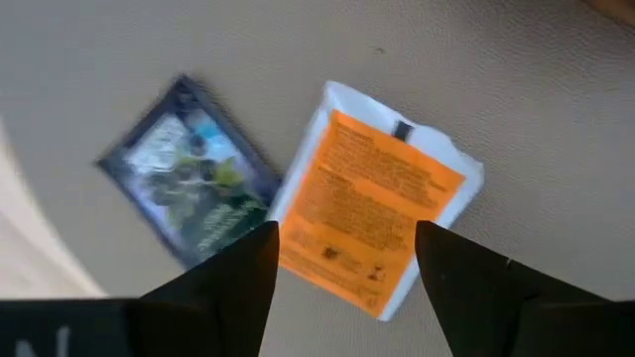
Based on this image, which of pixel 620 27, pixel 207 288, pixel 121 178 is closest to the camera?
pixel 207 288

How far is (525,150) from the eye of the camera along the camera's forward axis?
0.398 feet

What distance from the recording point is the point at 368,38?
12.6cm

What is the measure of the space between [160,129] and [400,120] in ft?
0.342

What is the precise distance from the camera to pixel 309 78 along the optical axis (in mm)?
133

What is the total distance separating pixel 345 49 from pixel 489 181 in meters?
0.077

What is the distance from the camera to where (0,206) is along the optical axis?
174 mm

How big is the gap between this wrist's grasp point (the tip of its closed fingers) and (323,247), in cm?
2.9

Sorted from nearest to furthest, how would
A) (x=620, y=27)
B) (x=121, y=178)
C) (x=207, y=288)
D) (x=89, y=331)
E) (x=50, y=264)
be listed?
(x=89, y=331) < (x=207, y=288) < (x=620, y=27) < (x=121, y=178) < (x=50, y=264)

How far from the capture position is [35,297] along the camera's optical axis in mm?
178

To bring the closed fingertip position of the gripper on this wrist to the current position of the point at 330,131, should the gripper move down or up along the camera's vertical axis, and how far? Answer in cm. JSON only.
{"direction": "up", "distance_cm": 3.9}

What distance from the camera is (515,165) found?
0.402 feet

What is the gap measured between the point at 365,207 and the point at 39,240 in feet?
0.581

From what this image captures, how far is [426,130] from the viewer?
0.121m

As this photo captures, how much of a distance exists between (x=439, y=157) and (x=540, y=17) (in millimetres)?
61

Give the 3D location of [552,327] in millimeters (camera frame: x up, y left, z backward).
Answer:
(-24, -38, -52)

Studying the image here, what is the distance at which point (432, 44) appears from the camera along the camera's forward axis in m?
0.122

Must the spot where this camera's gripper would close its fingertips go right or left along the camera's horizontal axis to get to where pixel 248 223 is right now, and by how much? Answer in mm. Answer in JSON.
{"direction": "left", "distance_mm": 42}

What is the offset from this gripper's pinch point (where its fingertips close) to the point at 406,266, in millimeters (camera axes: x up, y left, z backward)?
(-16, -25, -23)

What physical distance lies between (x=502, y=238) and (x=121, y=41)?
7.34 inches

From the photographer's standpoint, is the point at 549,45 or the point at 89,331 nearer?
the point at 89,331

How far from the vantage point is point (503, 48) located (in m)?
0.118

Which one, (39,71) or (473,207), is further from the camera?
(39,71)

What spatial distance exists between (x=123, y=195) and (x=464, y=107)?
0.160 metres

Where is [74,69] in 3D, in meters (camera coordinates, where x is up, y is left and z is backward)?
(0.054, 0.118, -0.153)

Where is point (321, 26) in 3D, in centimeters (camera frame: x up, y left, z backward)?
(6.3, -0.1, -12.9)

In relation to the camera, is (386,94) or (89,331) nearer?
(89,331)
